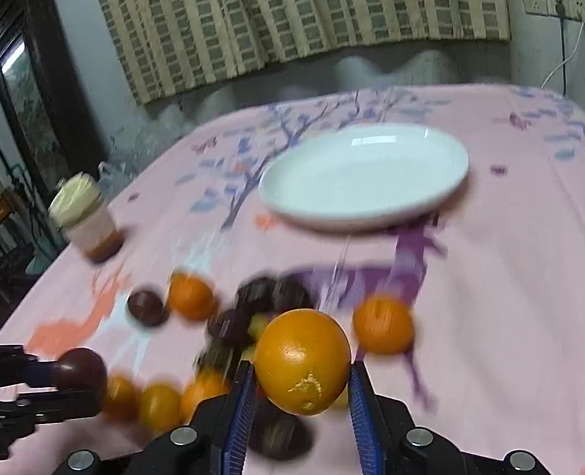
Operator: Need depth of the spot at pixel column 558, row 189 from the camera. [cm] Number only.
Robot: 30.7
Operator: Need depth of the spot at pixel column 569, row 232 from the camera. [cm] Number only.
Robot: 25.5
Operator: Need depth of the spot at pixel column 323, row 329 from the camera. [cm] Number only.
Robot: 11.0
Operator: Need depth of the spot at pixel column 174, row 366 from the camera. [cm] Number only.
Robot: 27.2
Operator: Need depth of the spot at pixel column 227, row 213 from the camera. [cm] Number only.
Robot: 46.2
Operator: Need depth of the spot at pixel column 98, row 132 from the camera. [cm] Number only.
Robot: 157.3
